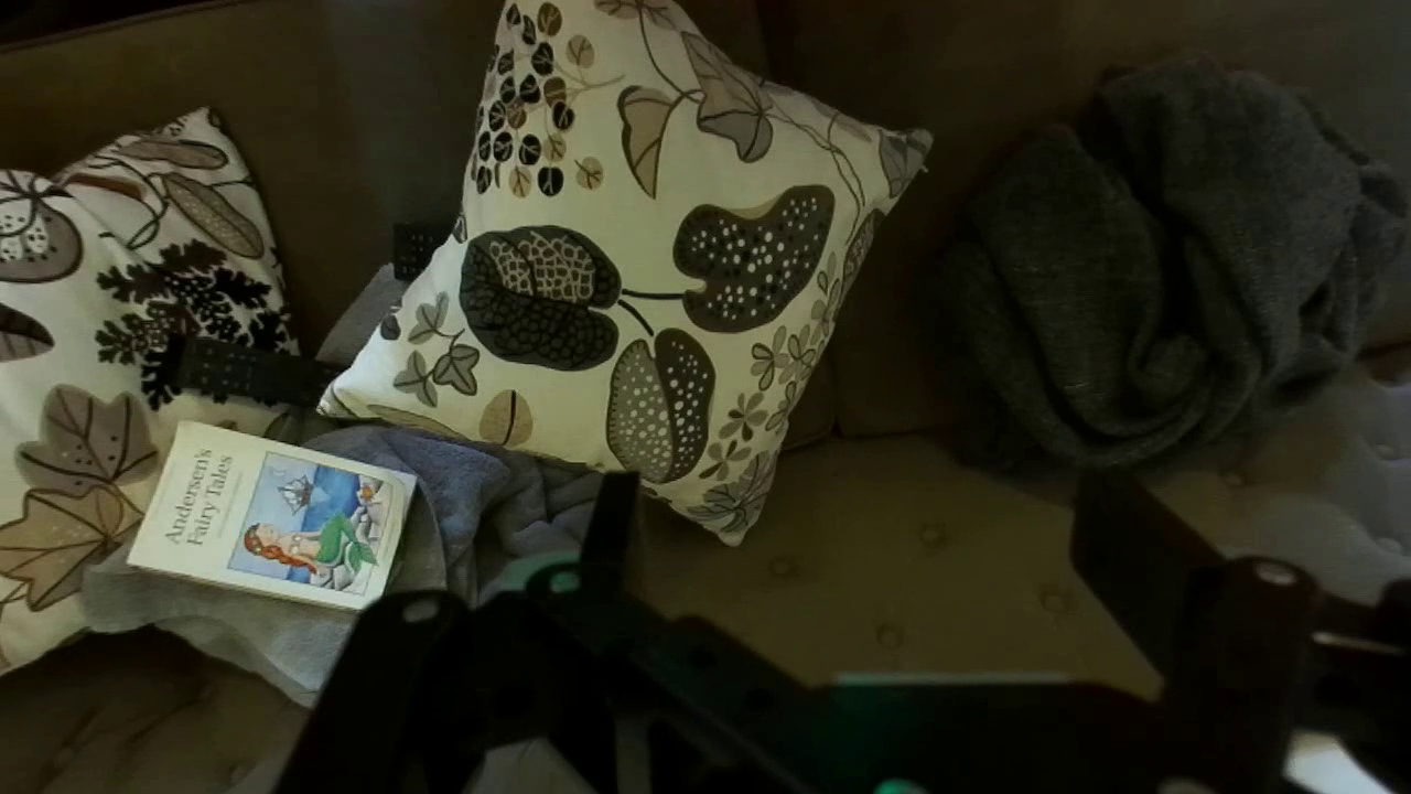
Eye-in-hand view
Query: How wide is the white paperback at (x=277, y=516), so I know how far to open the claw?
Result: The white paperback at (x=277, y=516): about 12.6 cm.
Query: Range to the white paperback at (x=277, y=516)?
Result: Approximately 70.3 cm.
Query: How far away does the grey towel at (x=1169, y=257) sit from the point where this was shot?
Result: The grey towel at (x=1169, y=257) sits about 72.4 cm away.
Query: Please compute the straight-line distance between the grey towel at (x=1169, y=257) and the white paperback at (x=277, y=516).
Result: I'd say 81.8 cm.
